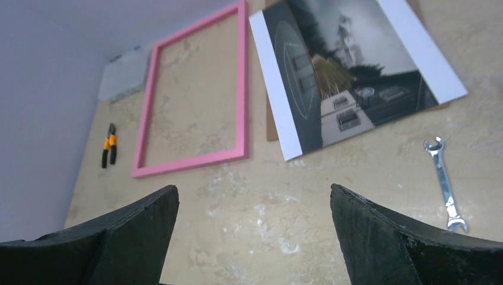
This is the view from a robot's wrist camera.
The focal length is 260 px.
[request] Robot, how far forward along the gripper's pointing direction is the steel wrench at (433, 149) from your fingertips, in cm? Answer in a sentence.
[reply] Depth-wise, along the approach, the steel wrench at (433, 149) lies in front of the fingers by 17 centimetres.
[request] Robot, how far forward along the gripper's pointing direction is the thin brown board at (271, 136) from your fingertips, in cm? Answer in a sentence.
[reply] Depth-wise, along the approach, the thin brown board at (271, 136) lies in front of the fingers by 28 centimetres.
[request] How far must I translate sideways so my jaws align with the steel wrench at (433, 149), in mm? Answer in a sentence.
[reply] In the left-right direction, the steel wrench at (433, 149) is displaced from the claw by 263 millimetres to the right.
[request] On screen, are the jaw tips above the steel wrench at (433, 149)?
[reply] No.
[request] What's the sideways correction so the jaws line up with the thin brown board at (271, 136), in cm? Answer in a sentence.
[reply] Compared with the fingertips, the thin brown board at (271, 136) sits off to the side by 3 centimetres to the right.
